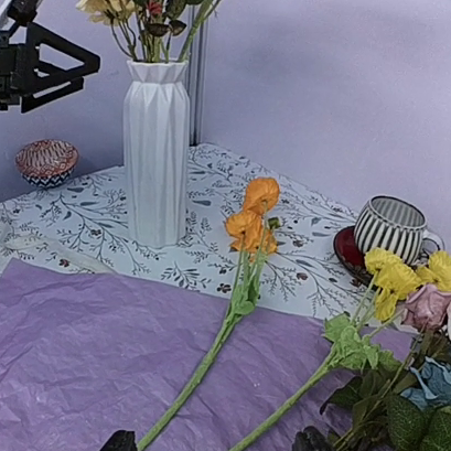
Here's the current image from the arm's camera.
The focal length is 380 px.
Input: Someone meant to say 'the left one' of the white vase at 156,109 and the grey striped mug at 390,225, as the camera sees them, but said 'the right one' by mistake. Which did they intend, the grey striped mug at 390,225 or the white vase at 156,109? Answer in JSON.
Output: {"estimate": "the white vase"}
Input: If this image were mirrored top-to-bottom, would the grey striped mug at 390,225 then be to the left or right of the white vase at 156,109? Answer in JSON.
Output: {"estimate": "right"}
Input: Switching sharp focus from the stem at 248,440 to the grey striped mug at 390,225, should the focus distance move farther or nearer? Answer in JSON.
Output: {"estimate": "farther"}
